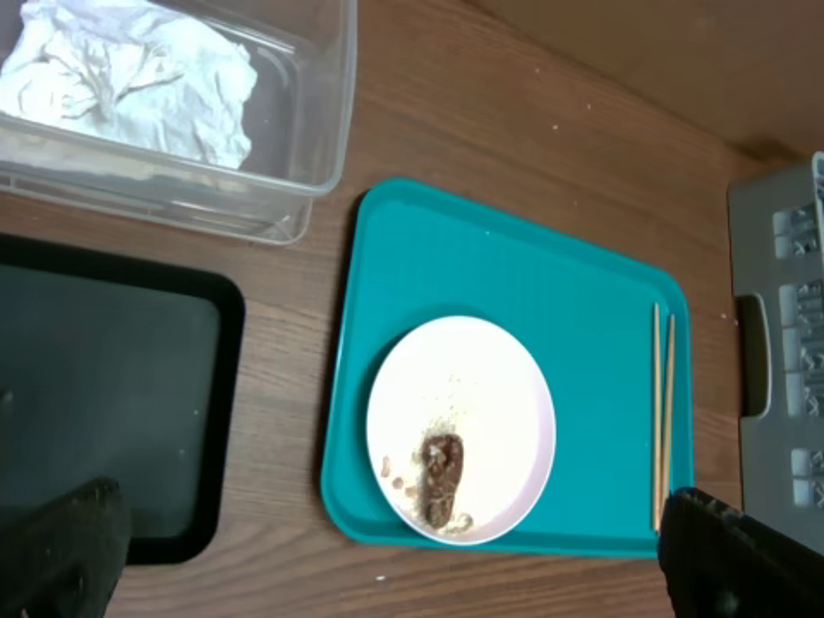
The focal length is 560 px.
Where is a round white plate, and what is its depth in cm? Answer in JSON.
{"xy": [460, 383], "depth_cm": 48.2}
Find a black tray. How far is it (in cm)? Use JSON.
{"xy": [42, 354], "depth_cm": 35.6}
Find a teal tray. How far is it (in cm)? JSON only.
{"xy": [450, 258], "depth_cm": 51.3}
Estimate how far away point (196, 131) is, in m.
0.38
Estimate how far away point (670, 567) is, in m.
0.09
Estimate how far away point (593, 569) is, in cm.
52.1
